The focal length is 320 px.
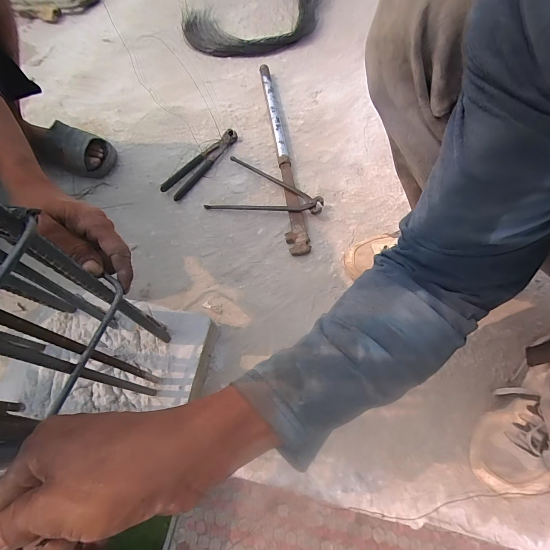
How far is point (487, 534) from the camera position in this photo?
0.417 metres

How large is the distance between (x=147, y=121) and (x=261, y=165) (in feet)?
1.164

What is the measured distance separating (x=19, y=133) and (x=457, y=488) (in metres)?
0.707

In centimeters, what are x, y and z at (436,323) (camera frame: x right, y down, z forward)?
(12.3, 3.7, 24.2)

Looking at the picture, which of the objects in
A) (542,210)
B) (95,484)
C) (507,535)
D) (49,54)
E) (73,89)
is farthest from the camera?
(49,54)

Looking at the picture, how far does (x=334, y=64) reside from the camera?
888mm

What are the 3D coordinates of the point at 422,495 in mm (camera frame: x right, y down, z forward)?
(202, 303, 435)

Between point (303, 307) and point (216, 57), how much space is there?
82.9 centimetres

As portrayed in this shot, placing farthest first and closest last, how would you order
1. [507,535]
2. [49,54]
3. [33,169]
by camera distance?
[49,54] > [507,535] > [33,169]

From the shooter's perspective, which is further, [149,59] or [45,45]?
[45,45]

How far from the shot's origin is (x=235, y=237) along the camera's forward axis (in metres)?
0.645

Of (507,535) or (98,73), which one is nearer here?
(507,535)

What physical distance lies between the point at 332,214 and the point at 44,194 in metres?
0.487

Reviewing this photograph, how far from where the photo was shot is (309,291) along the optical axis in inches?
22.79

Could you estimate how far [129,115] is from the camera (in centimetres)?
84.6

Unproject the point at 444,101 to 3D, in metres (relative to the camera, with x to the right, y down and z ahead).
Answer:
(0.122, -0.125, 0.228)

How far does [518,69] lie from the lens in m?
0.161

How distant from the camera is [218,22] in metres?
1.007

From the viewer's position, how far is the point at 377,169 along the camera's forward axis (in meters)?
0.706

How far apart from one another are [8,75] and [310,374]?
2.246 feet

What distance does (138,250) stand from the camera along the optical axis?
0.635m

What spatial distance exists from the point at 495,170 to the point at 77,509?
292mm

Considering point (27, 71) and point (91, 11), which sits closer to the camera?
point (27, 71)
